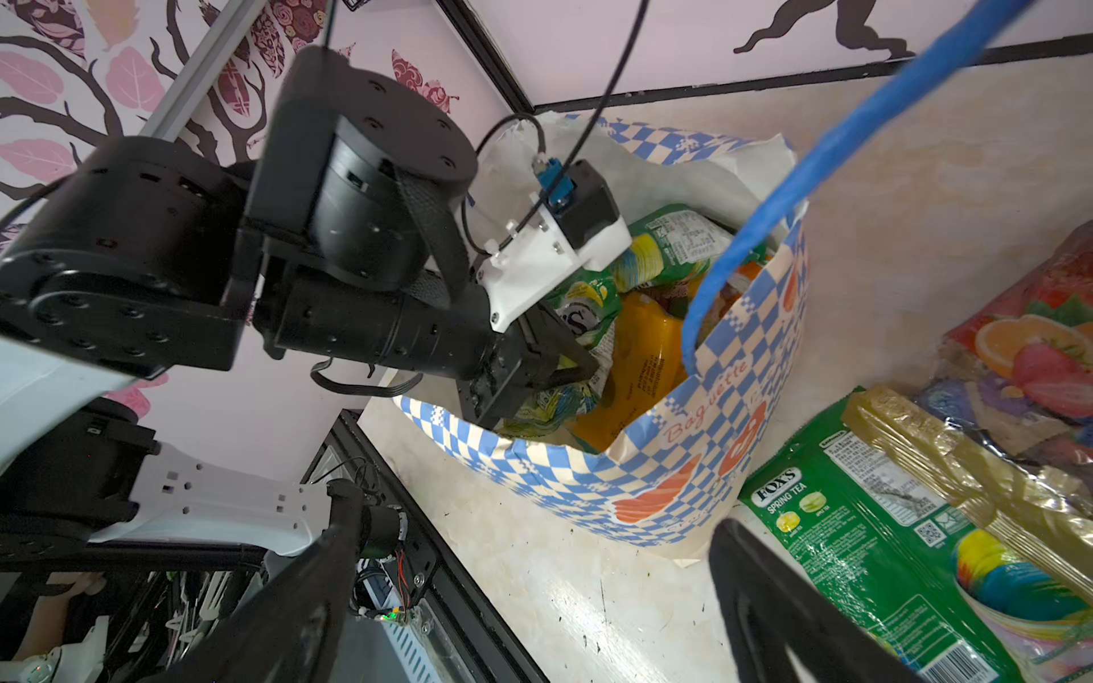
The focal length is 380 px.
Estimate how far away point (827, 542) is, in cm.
28.1
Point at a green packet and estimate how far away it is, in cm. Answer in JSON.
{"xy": [681, 240], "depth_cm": 32.5}
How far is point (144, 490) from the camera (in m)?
0.30
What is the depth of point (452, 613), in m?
0.47
